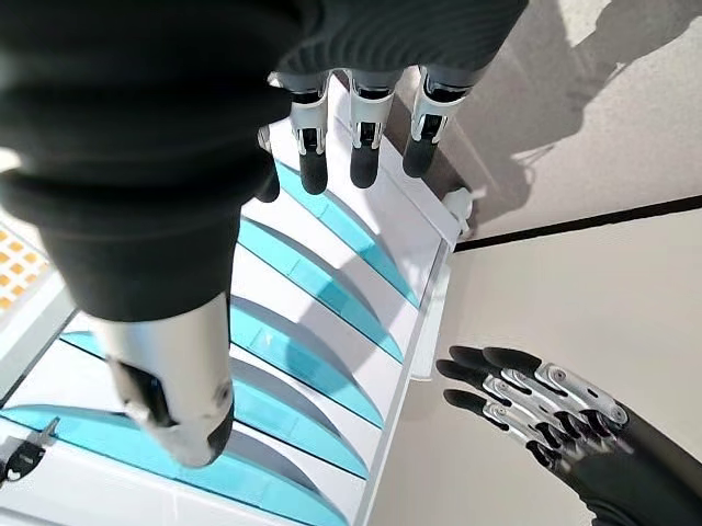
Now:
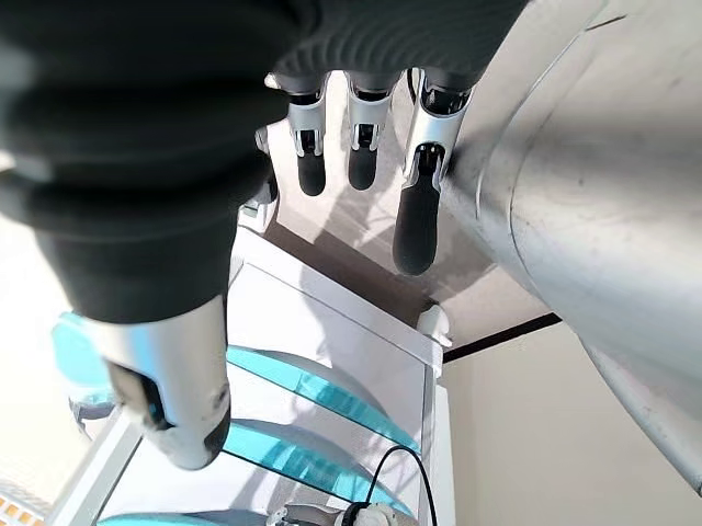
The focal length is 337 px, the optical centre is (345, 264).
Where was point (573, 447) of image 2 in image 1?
[557, 337]
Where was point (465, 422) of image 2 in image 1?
[454, 302]
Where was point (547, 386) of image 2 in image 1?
[549, 284]
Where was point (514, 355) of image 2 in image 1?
[523, 253]
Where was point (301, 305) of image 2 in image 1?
[340, 134]
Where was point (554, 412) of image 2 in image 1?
[548, 307]
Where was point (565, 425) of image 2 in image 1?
[555, 319]
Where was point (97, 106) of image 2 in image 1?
on the gripper
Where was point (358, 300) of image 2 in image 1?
[396, 152]
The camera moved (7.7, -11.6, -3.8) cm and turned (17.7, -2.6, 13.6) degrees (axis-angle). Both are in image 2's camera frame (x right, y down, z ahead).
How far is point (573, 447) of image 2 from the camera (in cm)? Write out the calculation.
Match in image 1: (557, 337)
Lens distortion: small
Corrected for the turn = (557, 337) rotated by (-17.7, 2.6, -13.6) degrees = (628, 397)
Disparity in x = 628 - 573 = 55 px
Pixels from centre = 628 - 345 = 283 px
Depth = (focal length × move right - pixels from centre × move ahead) / disparity = (337 × 7.7 - 283 × (-3.8)) / 55 = (2594.9 - (-1075.4)) / 55 = 3670.3 / 55 = 66.7 cm
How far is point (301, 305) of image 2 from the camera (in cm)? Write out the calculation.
Match in image 1: (340, 134)
Lens distortion: small
Corrected for the turn = (340, 134) rotated by (-17.7, 2.6, -13.6) degrees = (339, 246)
Disparity in y = 246 - 305 = -59 px
Pixels from centre = 246 - 264 = -18 px
Depth = (focal length × move down - pixels from centre × move ahead) / disparity = (337 × (-11.6) - (-18) × (-3.8)) / (-59) = (-3909.2 - 68.4) / (-59) = -3977.6 / (-59) = 67.4 cm
